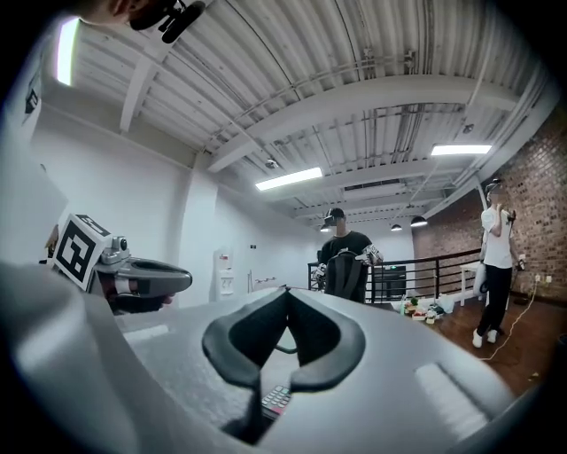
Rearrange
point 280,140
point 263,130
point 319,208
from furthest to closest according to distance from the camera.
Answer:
point 319,208 → point 280,140 → point 263,130

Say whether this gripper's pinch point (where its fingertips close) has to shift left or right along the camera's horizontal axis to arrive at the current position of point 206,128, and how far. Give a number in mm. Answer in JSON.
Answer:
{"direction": "left", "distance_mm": 1174}

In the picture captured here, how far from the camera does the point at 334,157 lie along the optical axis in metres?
2.234

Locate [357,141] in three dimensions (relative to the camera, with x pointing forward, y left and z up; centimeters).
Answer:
(180.6, -115.7, 134.3)

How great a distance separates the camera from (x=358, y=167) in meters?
2.466

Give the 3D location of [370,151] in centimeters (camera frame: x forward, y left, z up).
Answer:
(196.5, -150.7, 130.1)

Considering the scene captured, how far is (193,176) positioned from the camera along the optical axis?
1.862 meters

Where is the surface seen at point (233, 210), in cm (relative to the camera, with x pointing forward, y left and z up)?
(284.8, 117.3, 30.6)

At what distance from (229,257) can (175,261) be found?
3.112 ft

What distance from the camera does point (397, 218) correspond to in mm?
4111

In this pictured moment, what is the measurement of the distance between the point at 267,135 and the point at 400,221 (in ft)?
17.235

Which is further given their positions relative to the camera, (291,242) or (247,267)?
(291,242)

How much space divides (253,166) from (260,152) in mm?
431

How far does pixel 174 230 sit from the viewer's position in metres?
1.739

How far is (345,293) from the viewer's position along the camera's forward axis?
765mm

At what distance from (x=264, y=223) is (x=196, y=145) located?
2457 mm

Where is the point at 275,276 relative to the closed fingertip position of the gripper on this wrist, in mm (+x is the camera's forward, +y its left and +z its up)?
(3723, 294, -1502)

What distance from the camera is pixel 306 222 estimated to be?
5787 mm

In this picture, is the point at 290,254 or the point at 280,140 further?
the point at 290,254

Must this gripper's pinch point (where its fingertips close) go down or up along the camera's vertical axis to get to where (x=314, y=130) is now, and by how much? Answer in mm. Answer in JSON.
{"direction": "up", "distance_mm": 1419}

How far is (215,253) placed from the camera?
234.9 cm

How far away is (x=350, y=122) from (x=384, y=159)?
1.205m

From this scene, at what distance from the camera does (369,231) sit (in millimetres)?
4565

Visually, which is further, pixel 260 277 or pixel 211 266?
pixel 260 277

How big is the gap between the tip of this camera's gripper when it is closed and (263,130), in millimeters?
1814

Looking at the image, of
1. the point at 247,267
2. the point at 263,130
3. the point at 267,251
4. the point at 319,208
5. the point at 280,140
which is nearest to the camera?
the point at 263,130

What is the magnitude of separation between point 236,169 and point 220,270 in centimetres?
204.0
